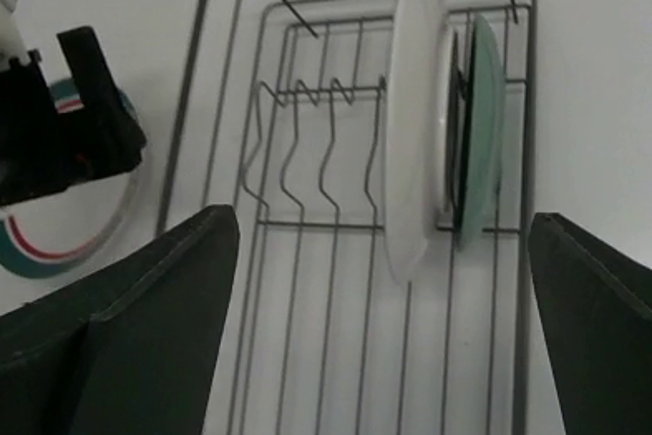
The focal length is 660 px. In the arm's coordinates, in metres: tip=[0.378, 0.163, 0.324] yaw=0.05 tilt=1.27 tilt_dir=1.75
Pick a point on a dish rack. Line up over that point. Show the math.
Dish rack: at (369, 395)
Where the gripper would land: (577, 340)
Error right in the image ≈ -0.148 m
Error up in the image ≈ -0.032 m
Image right, in the arm's axes = (cos(yaw), sin(yaw)) = (cos(0.05), sin(0.05)) = (0.999, 0.050)
Image up, in the arm's axes = (-sin(yaw), cos(yaw)) = (-0.050, 0.999)
Move = error right × image right + error up × image up = -0.148 × (0.999, 0.050) + (-0.032) × (-0.050, 0.999) = (-0.146, -0.039) m
Target = tip + move = (0.378, 0.163) + (-0.146, -0.039) = (0.232, 0.124) m
Length of the move = √((-0.146)² + (-0.039)²) = 0.151 m
Lined up before moving (within 0.02 m)? 0.151 ≥ 0.02, so no
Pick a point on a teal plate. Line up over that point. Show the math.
Teal plate: at (486, 85)
Where the gripper would land: (577, 340)
Error right in the image ≈ -0.016 m
Error up in the image ≈ 0.125 m
Image right, in the arm's axes = (cos(yaw), sin(yaw)) = (cos(0.05), sin(0.05)) = (0.999, 0.050)
Image up, in the arm's axes = (-sin(yaw), cos(yaw)) = (-0.050, 0.999)
Move = error right × image right + error up × image up = -0.016 × (0.999, 0.050) + 0.125 × (-0.050, 0.999) = (-0.022, 0.124) m
Target = tip + move = (0.378, 0.163) + (-0.022, 0.124) = (0.356, 0.287) m
Length of the move = √((-0.022)² + 0.124²) = 0.126 m
Lined up before moving (within 0.02 m)? 0.126 ≥ 0.02, so no
